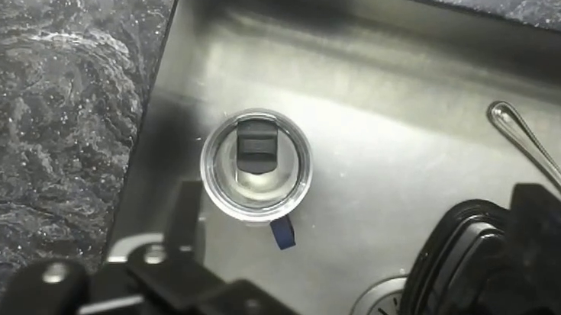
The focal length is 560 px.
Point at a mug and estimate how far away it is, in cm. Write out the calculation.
Location: (257, 166)
Edges: (216, 206), (296, 126)
Span in pixels = sqrt((296 - 216)**2 + (206 - 126)**2) = 113 px
True span ~ 8.8 cm
Distance from the camera = focal length * true span / span in pixels = 560 * 8.8 / 113 = 43.6 cm
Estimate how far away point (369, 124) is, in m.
0.532
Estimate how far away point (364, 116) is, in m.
0.533
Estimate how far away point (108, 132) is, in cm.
40.7
